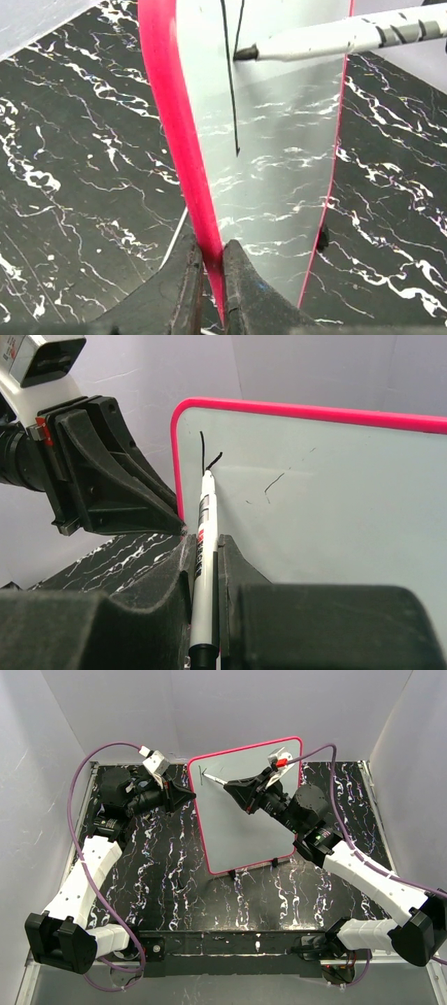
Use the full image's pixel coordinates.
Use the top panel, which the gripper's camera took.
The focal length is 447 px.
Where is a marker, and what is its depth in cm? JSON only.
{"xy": [346, 33], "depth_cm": 12.3}
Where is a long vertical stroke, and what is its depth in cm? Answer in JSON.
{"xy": [229, 65], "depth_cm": 11.5}
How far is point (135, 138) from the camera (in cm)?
56.4
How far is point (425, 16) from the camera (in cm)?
12.8
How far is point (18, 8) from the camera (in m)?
0.585
